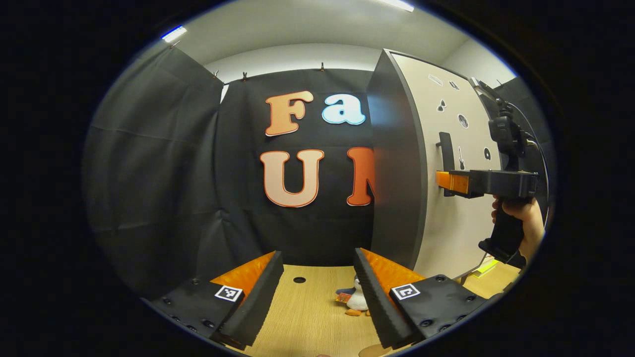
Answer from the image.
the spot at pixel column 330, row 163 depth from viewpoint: 29.5 inches.
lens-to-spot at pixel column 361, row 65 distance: 30.7 inches.
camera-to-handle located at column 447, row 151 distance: 8.7 inches.
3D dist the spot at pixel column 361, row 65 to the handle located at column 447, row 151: 39.8 inches.
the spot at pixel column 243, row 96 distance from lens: 31.0 inches.
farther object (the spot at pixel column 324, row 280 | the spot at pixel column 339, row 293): The spot at pixel column 324, row 280.
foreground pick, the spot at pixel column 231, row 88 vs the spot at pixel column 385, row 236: The spot at pixel column 385, row 236.
